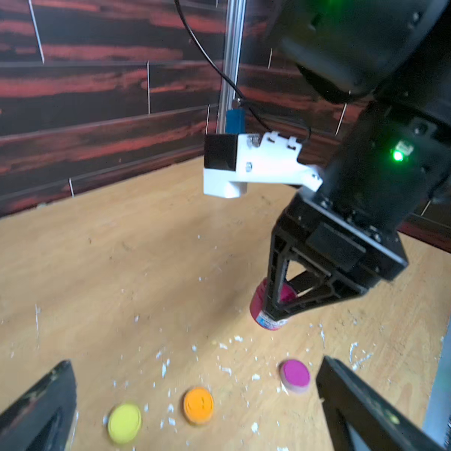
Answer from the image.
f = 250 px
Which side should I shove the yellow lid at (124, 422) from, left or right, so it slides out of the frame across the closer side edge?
right
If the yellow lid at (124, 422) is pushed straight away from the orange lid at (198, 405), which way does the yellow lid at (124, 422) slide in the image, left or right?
left
